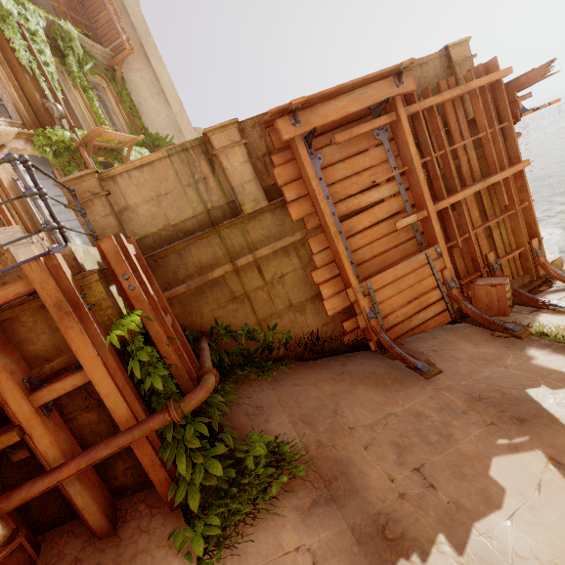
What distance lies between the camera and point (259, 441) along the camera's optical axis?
12.9ft

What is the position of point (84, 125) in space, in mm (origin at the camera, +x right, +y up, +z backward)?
(-7984, 6327, -12479)

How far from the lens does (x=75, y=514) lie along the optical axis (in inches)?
133

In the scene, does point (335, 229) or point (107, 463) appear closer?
point (107, 463)

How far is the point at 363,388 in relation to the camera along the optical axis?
189 inches

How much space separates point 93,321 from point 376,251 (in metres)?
4.87

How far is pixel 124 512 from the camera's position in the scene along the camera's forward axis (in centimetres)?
337

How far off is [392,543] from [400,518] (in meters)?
0.25

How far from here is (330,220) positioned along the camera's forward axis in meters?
5.42

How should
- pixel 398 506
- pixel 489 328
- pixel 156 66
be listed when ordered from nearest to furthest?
pixel 398 506, pixel 489 328, pixel 156 66

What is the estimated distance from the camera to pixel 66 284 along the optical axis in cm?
292

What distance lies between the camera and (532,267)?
700cm

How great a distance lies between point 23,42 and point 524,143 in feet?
287

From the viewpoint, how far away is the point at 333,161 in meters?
5.65

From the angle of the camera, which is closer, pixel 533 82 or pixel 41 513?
pixel 41 513

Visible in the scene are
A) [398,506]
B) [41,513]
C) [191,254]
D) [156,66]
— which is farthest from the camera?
[156,66]

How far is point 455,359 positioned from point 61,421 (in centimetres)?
535

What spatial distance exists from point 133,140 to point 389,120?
1114 centimetres

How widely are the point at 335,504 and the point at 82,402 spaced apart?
2.84 metres

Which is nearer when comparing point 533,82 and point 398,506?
point 398,506

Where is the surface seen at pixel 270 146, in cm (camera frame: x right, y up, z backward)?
(-22, 243, -554)

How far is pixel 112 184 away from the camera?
16.1 feet

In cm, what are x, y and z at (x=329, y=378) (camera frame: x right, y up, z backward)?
(78, -158, -517)
